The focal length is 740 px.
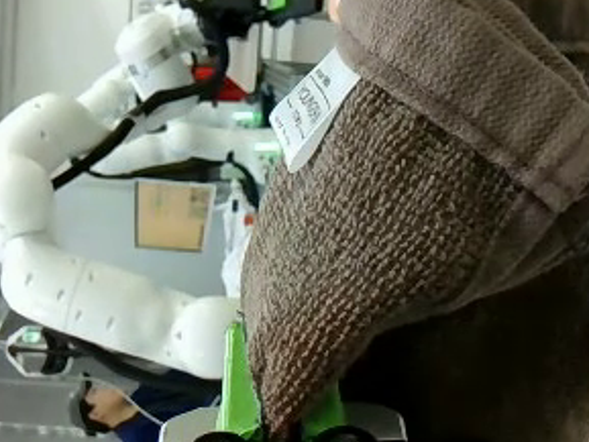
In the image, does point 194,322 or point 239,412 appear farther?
point 194,322

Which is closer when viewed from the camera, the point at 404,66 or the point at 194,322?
the point at 404,66

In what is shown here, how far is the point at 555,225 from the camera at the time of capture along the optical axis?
0.391 feet

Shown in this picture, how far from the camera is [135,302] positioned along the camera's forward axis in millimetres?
932

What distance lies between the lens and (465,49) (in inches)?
4.39

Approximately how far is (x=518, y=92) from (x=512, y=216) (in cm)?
1.9

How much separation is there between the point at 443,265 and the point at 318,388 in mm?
27

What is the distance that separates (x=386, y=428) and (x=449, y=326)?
0.025 meters

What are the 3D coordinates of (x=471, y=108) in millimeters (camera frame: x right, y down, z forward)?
(28, -17, 112)

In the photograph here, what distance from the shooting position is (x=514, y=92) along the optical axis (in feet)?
0.365

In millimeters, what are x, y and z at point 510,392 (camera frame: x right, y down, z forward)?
(42, 33, 138)

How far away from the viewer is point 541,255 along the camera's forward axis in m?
0.121

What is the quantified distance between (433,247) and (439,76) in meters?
0.026

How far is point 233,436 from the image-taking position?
0.109 metres

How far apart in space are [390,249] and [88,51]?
5.617m

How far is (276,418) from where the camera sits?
0.115 meters

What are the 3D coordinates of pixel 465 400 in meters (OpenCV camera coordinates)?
(0.033, 0.034, 0.136)

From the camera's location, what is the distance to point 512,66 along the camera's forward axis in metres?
0.111

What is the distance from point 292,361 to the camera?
11.5 centimetres

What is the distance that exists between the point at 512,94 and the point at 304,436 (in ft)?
0.204

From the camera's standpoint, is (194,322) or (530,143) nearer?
(530,143)
